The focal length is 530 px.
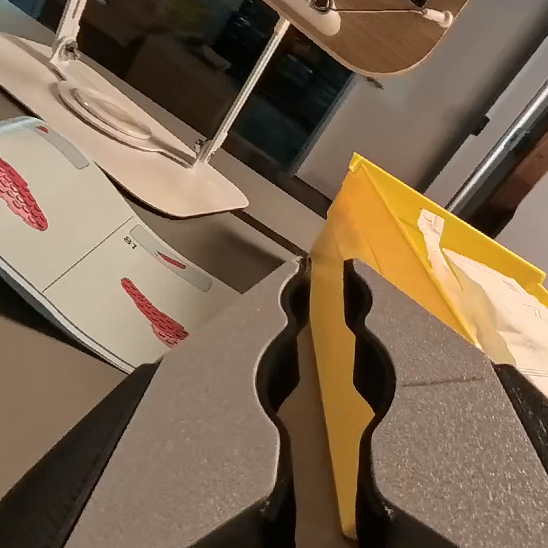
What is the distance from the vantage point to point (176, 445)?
0.080 m

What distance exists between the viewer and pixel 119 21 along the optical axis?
2.851 m

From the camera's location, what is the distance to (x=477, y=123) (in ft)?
12.707

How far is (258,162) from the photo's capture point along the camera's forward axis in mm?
3802

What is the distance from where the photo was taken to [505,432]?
3.02 inches

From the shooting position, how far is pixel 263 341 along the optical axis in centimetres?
10.2
